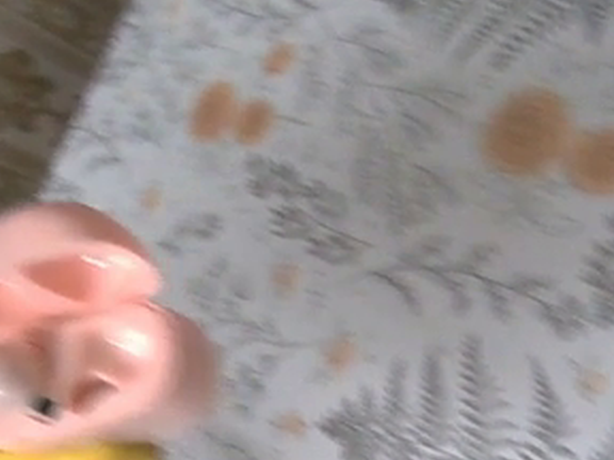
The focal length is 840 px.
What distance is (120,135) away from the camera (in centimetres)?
58.0

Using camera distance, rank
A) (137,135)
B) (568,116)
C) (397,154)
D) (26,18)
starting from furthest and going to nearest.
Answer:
(26,18) > (137,135) > (397,154) > (568,116)

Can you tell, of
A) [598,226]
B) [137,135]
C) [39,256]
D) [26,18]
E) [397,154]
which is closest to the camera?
[39,256]

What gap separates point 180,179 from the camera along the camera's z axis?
0.521 m

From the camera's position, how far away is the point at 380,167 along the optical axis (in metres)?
0.419

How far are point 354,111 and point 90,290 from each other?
31.0 cm

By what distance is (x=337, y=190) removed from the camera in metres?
0.432

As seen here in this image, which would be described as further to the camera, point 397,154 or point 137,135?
point 137,135

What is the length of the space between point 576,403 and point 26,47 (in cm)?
52.3

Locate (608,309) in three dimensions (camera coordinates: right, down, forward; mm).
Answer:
(116, 31, 319)

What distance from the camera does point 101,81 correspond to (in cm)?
61.9

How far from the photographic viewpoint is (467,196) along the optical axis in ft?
1.244

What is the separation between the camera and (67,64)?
2.282 feet

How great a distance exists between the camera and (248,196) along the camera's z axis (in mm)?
475

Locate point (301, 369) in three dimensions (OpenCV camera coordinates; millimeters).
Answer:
(-3, 69, 408)

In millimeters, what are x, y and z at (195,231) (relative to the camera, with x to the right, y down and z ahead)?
(-66, 1, 496)

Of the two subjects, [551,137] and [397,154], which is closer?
[551,137]

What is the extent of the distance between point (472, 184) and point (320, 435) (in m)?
0.136

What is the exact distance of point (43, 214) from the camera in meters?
0.144

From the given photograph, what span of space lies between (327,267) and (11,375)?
0.275 m

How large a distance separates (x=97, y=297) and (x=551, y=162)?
0.255 m

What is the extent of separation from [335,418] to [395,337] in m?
0.048

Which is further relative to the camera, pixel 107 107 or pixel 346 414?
pixel 107 107
